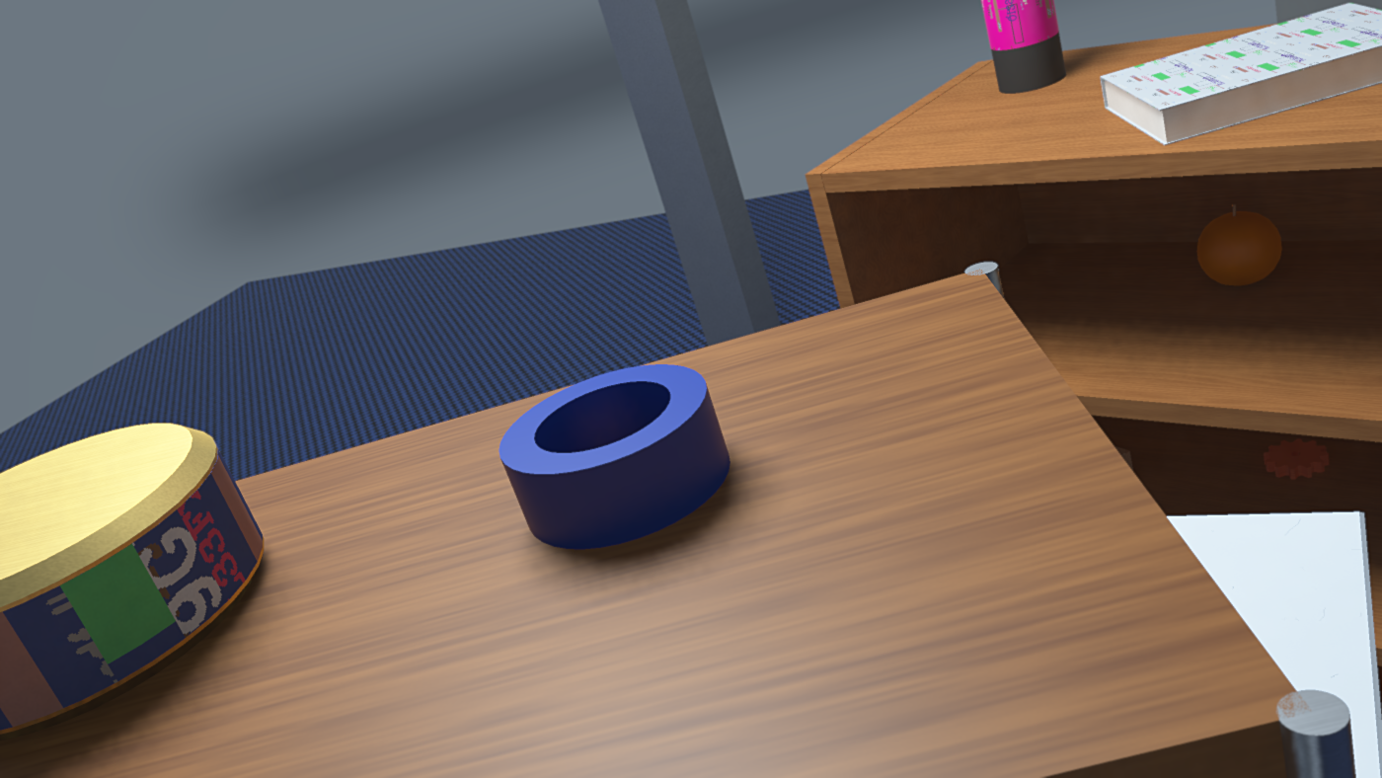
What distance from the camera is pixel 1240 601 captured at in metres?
0.547

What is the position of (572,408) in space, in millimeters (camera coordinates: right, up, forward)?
(-28, -4, 286)

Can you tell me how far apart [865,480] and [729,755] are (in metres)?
0.079

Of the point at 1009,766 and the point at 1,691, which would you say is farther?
the point at 1,691

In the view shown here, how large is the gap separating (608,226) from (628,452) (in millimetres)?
4862

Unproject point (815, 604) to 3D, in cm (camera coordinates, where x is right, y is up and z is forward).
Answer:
(2.2, -3.8, 21.7)

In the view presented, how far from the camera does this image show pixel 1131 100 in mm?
905

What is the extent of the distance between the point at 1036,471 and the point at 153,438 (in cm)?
20.8

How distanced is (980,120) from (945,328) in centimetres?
79.2

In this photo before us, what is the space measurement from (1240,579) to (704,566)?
41.0 cm

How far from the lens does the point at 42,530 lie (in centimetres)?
26.4

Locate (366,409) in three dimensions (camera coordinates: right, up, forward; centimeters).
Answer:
(-104.3, -6.5, 392.6)

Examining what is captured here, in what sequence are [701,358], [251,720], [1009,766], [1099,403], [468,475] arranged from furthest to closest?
1. [1099,403]
2. [701,358]
3. [468,475]
4. [251,720]
5. [1009,766]

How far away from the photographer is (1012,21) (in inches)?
41.79

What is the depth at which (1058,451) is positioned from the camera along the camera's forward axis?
0.784 ft

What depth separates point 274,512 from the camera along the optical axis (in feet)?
1.072

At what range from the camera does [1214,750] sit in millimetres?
165

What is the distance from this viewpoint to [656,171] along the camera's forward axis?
110.15 inches

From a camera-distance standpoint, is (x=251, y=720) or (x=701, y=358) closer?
(x=251, y=720)

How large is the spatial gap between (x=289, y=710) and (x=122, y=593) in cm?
4.9

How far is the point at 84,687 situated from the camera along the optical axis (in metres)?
0.254

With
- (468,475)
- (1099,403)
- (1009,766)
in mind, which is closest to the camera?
(1009,766)
